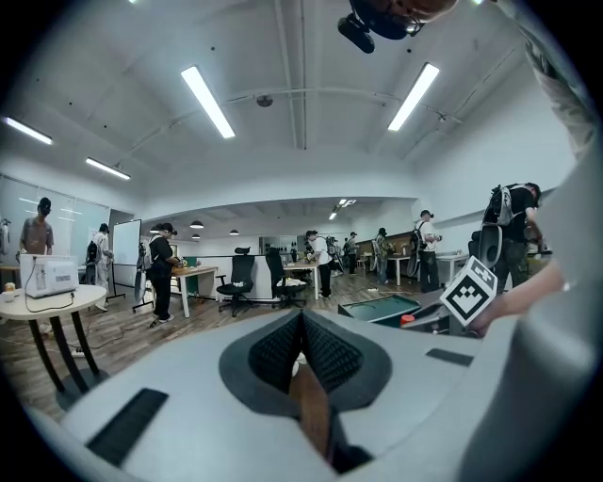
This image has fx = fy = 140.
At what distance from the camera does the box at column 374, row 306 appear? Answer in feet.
1.4 feet
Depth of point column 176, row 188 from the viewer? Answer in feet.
10.1 feet
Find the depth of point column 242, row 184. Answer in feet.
9.8 feet
